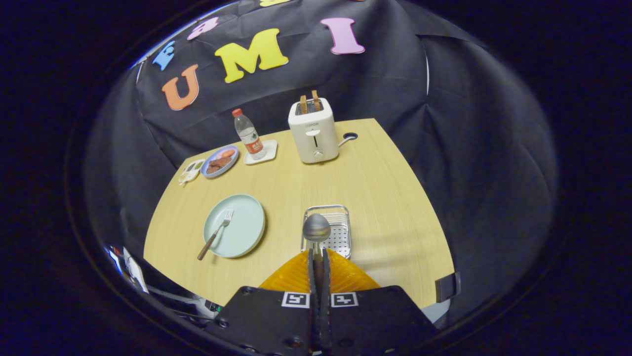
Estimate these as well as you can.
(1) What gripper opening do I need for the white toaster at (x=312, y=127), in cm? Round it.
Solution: It's about 11 cm across.
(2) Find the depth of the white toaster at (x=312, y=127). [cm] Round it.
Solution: About 39 cm from the camera.
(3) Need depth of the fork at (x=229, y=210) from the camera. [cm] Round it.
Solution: Roughly 40 cm.
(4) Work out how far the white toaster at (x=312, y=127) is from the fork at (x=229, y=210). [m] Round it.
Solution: Just about 0.35 m.
